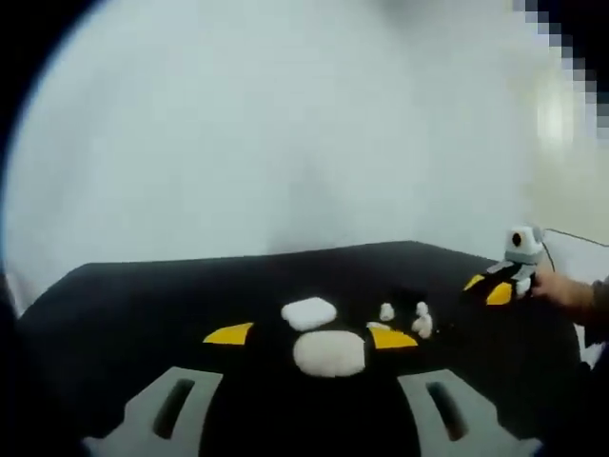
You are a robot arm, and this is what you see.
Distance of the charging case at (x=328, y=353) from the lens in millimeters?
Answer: 129 mm.
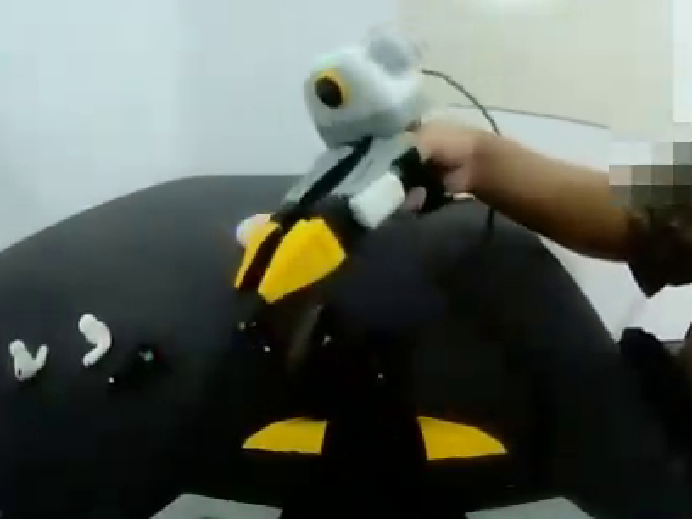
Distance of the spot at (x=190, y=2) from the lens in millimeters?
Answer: 584 mm.
